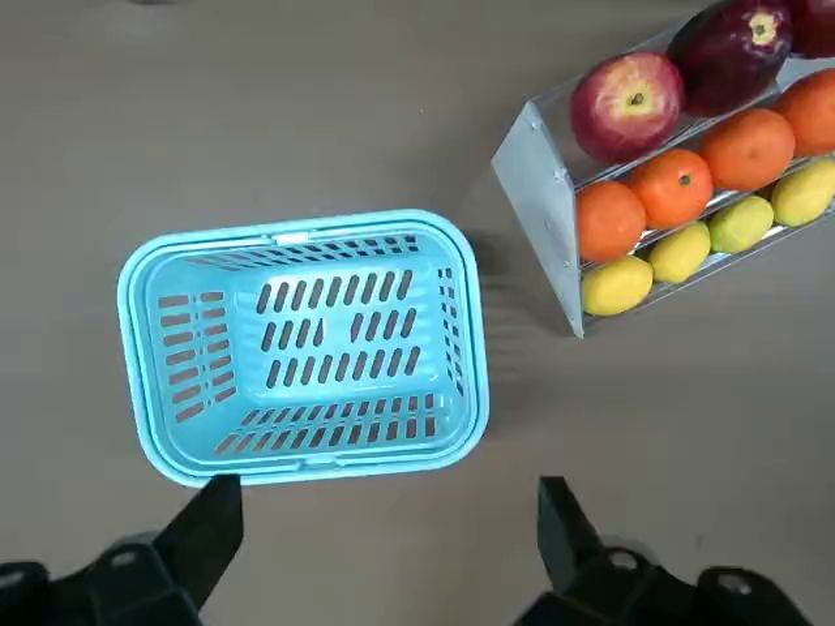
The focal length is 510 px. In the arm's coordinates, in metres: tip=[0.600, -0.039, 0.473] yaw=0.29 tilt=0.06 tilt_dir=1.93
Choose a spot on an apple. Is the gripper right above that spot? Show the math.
Apple: at (628, 101)
Where the gripper would land: (421, 336)
Offset right in the image ≈ 0.151 m
Offset up in the image ≈ 0.190 m
Image right, in the arm's axes = (cos(yaw), sin(yaw)) = (cos(0.29), sin(0.29)) = (0.958, 0.286)
Image up, in the arm's axes = (-sin(yaw), cos(yaw)) = (-0.286, 0.958)
Move = offset right × image right + offset up × image up = 0.151 × (0.958, 0.286) + 0.190 × (-0.286, 0.958) = (0.090, 0.225) m
New position = tip + move = (0.600, -0.039) + (0.090, 0.225) = (0.690, 0.186) m
Distance to move = √(0.090² + 0.225²) = 0.242 m
Lined up (within 0.02 m)? 0.242 ≥ 0.02, so no
